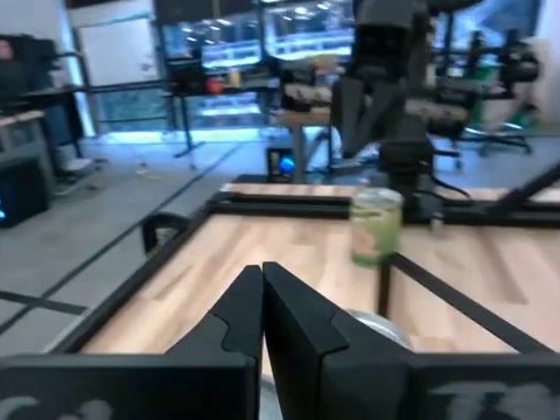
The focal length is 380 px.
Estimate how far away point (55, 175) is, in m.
4.106
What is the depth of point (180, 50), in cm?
485.6
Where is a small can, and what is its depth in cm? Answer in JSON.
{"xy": [377, 202], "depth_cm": 52.5}
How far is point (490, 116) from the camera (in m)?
3.806
